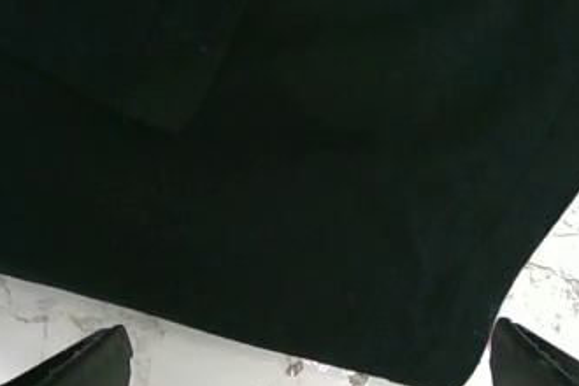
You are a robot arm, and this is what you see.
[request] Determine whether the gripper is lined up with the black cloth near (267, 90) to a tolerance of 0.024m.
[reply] Yes.
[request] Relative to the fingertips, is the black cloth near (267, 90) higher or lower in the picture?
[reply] Higher.
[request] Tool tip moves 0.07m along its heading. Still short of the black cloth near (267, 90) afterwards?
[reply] Yes.
